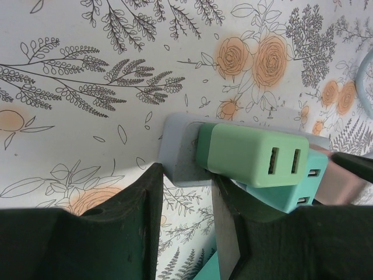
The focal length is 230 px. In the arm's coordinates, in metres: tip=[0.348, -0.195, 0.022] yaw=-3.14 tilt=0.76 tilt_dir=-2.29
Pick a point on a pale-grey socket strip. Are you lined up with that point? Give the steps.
Pale-grey socket strip: at (177, 143)
Where the gripper would land if lowered straight down: (186, 169)
Gap right in the picture ≈ -0.010 m
Gap up in the picture ≈ 0.022 m
Picture right, in the arm's axes = (cos(yaw), sin(yaw)) = (cos(-3.14), sin(-3.14)) = (-1.000, -0.002)
Picture up, in the arm's axes = (-sin(yaw), cos(yaw)) = (0.002, -1.000)
Move = gap right × picture right + gap up × picture up = -0.010 × (-1.000, -0.002) + 0.022 × (0.002, -1.000) = (0.010, -0.022) m
Target = tip + move = (0.348, -0.195) + (0.010, -0.022) = (0.358, -0.217) m
Distance to move = √(0.010² + (-0.022)²) = 0.024 m
Lined up (within 0.02 m)? 0.024 ≥ 0.02, so no
